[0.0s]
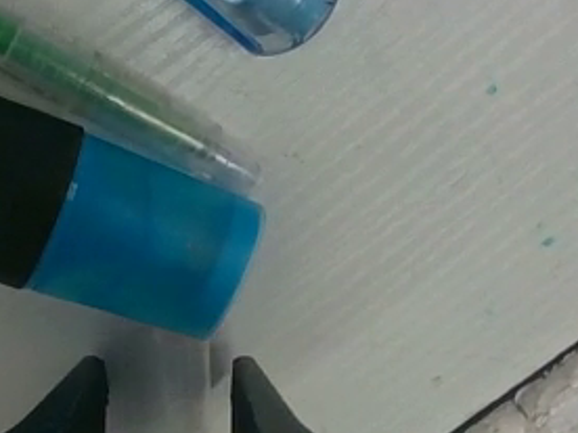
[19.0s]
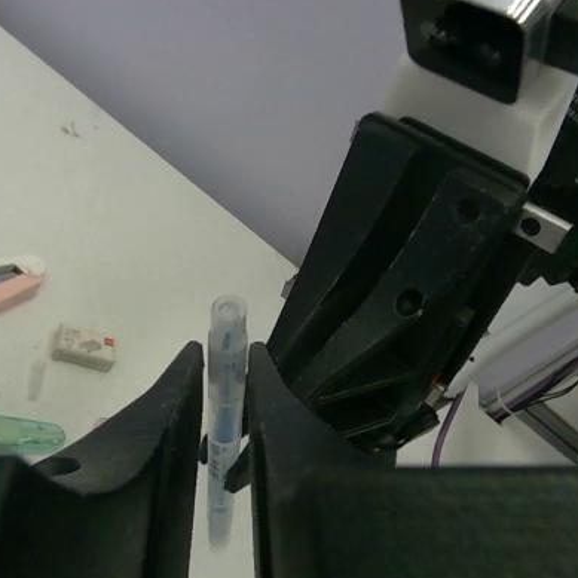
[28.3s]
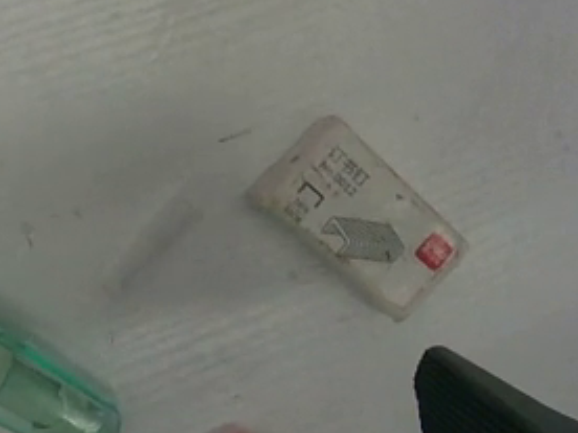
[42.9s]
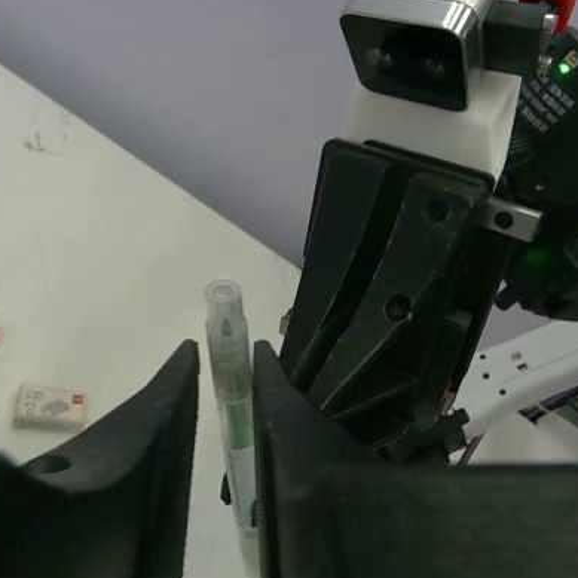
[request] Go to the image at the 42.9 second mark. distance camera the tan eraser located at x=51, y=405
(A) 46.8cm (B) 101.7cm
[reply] A
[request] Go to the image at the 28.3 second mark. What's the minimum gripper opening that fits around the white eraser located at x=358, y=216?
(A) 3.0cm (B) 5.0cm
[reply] A
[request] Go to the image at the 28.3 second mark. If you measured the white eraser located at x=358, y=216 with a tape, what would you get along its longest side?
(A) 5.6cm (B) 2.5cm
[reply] A
